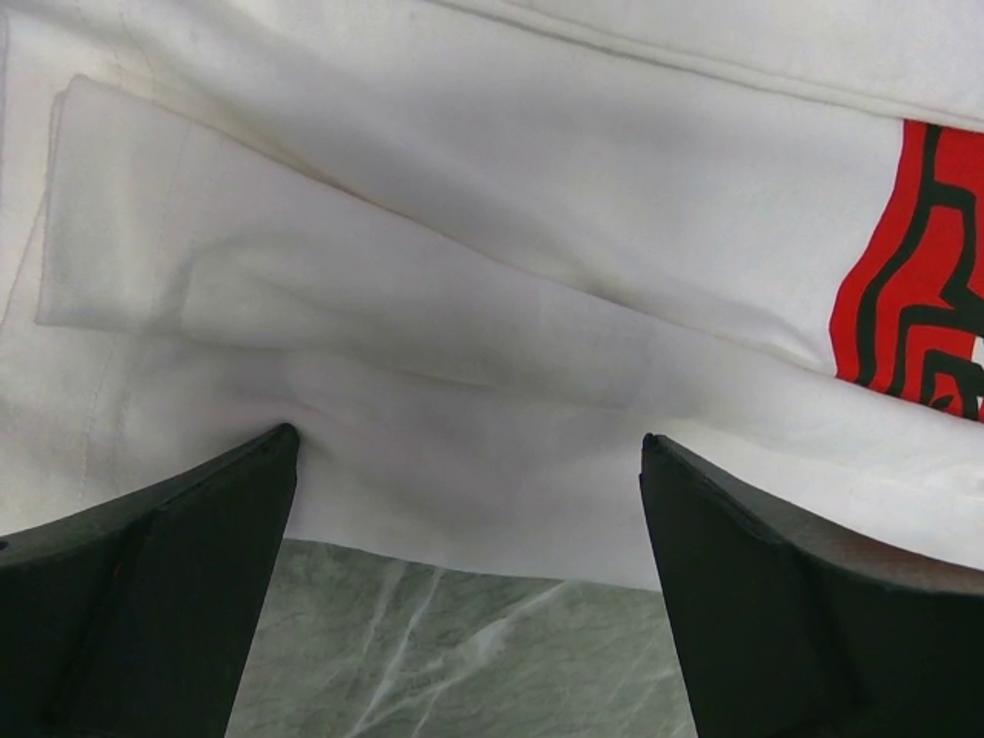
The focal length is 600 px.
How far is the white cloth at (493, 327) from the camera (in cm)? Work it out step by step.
Physical span ≈ 14.6 cm
Endpoints: (472, 569), (521, 30)
Span in pixels = √((521 − 472)² + (569 − 30)²) = 541 px
Distance = focal length × physical span / span in pixels = 600 × 14.6 / 541 = 16.2 cm
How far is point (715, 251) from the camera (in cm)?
17.0
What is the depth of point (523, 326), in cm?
15.8
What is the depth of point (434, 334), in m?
0.15
